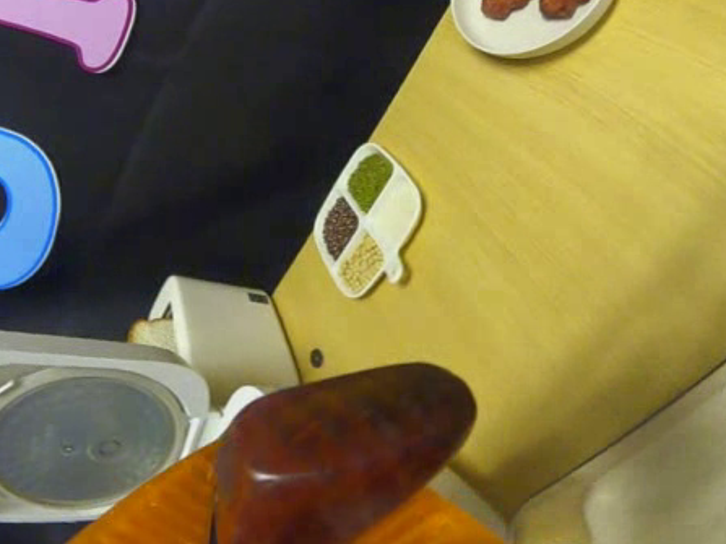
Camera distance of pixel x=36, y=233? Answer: About 621 millimeters.
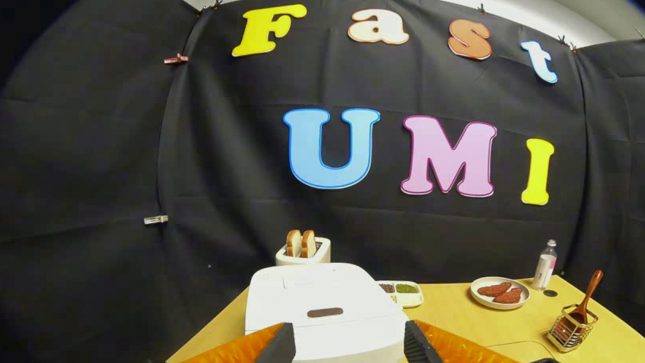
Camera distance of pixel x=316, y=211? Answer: About 879 millimeters.
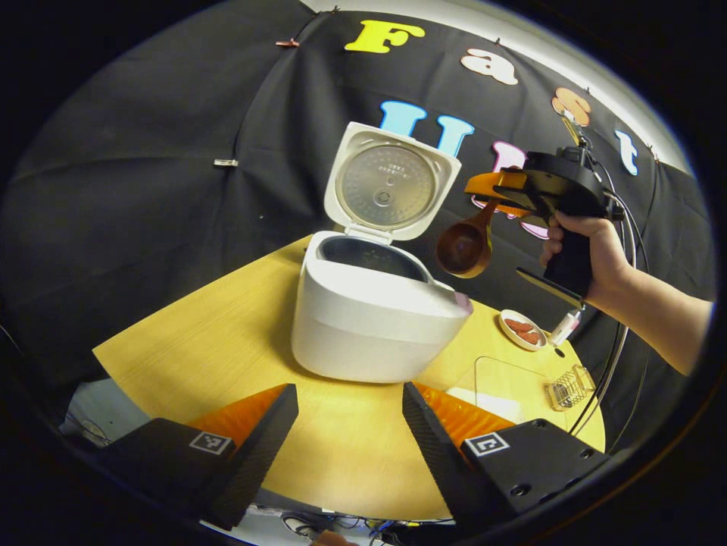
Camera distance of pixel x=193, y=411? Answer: About 186 millimeters.
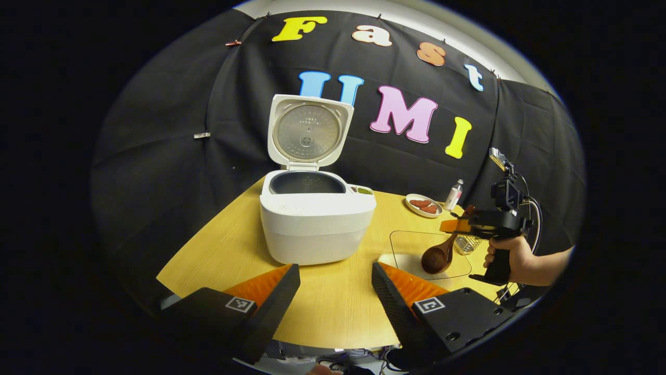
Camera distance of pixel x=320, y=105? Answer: About 399 millimeters.
